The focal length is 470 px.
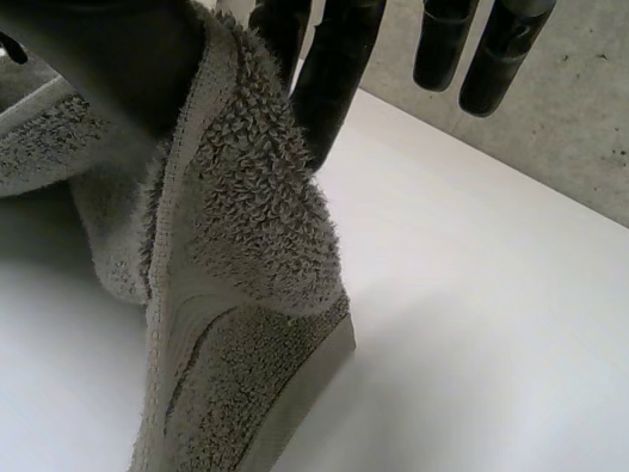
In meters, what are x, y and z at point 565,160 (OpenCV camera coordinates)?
(0.325, -0.098, 0.618)

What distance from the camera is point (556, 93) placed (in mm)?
603

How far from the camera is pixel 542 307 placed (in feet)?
1.440

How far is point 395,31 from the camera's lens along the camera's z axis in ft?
2.364

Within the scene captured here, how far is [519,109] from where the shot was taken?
636 mm

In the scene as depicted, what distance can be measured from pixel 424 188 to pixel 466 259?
122 mm

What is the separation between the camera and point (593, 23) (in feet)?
1.827

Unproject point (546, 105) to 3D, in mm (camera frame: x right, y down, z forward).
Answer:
(301, -170, 615)

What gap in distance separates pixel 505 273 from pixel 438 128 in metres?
0.319

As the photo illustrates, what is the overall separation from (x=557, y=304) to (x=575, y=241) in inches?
4.93

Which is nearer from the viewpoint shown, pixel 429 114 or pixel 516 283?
pixel 516 283

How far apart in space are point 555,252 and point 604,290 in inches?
2.29

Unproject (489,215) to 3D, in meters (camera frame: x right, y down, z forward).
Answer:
(0.199, -0.024, 0.542)

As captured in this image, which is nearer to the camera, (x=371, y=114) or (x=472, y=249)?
(x=472, y=249)

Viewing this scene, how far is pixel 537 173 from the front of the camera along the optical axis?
64.3 centimetres

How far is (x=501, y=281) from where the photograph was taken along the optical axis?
45.6 centimetres

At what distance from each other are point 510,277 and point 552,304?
0.042 meters

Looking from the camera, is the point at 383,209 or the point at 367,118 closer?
the point at 383,209

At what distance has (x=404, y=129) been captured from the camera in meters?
0.683

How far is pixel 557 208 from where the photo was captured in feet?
1.937

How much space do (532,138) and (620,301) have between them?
0.255m
